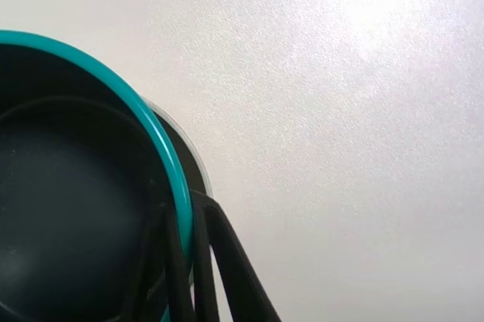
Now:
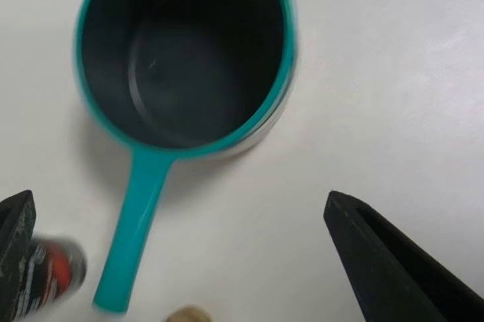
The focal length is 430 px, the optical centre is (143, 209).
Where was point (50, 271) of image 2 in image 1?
out of view
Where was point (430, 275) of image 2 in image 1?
on the gripper
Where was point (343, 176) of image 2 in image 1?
[289, 273]
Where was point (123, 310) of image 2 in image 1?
out of view
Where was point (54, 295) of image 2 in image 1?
out of view
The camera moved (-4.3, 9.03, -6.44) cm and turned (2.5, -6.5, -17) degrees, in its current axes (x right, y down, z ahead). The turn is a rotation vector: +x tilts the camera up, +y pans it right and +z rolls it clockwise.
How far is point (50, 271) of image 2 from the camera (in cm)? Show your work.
In image 1: out of view, so can't triangulate
Depth ≈ 29.7 cm
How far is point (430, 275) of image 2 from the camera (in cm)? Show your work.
In image 1: it moves with the camera, so can't triangulate
Depth ≈ 8.7 cm
